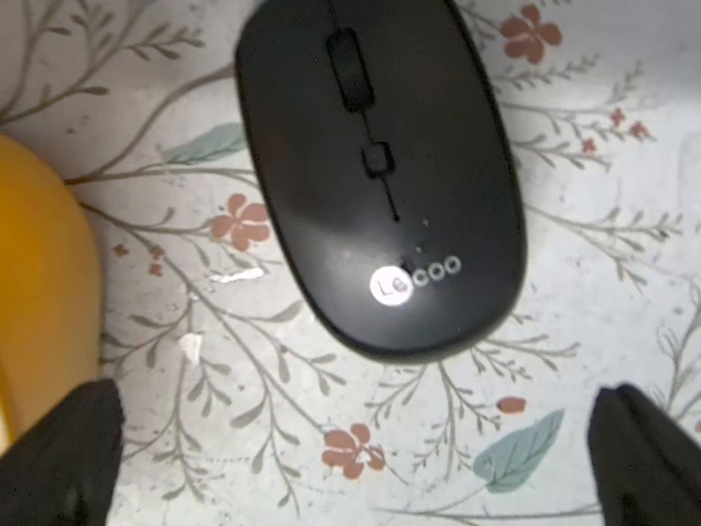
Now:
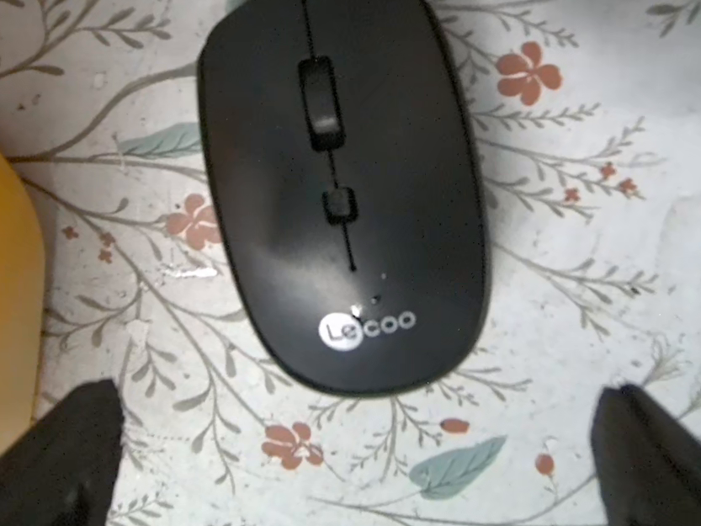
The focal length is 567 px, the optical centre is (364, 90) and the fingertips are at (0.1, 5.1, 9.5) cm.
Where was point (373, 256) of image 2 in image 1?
[414, 204]
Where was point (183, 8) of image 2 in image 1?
[213, 16]
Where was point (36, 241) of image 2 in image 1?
[92, 262]
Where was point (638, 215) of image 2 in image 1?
[653, 157]
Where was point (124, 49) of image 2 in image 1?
[163, 61]
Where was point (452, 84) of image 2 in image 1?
[465, 41]
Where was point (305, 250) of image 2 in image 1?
[349, 211]
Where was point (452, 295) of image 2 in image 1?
[491, 232]
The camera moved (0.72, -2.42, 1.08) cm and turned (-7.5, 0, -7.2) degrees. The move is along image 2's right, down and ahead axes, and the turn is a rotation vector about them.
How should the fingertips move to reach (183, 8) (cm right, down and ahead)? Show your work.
Same point in image 1: (213, 16)
Lens distortion: small
With the camera's turn undone = (213, 16) rotated by (7.5, 0, 7.2) degrees = (224, -80)
Disparity in y = -80 − 8 = -88 px
Pixels from centre = -80 − 90 = -170 px
Depth = (focal length × move down − pixels from centre × move ahead) / disparity = (567 × (-2.42) − (-170) × 1.08) / (-88) = (-1372.14 − (-183.6)) / (-88) = -1188.54 / (-88) = 13.5 cm
Right of the camera ≈ -4.3 cm
Down from the camera ≈ -1.8 cm
From the fingertips = (right, down, depth) − fingertips = (-4.3, -1.8, 13.5) − (0.1, 5.1, 9.5) = (-4.4, -6.9, 4.0) cm
Between the fingers? no
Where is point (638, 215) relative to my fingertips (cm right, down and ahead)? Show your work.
Same point in image 1: (653, 157)
Lens distortion: small
With the camera's turn undone = (653, 157) rotated by (7.5, 0, 7.2) degrees = (644, 118)
Disparity in y = 118 − 215 = -97 px
Pixels from centre = 118 − 90 = 28 px
Depth = (focal length × move down − pixels from centre × move ahead) / disparity = (567 × (-2.42) − 28 × 1.08) / (-97) = (-1372.14 − 30.24) / (-97) = -1402.38 / (-97) = 14.5 cm
Right of the camera ≈ 7.0 cm
Down from the camera ≈ 3.0 cm
From the fingertips = (right, down, depth) − fingertips = (7.0, 3.0, 14.5) − (0.1, 5.1, 9.5) = (6.9, -2.1, 5.0) cm
Between the fingers? no
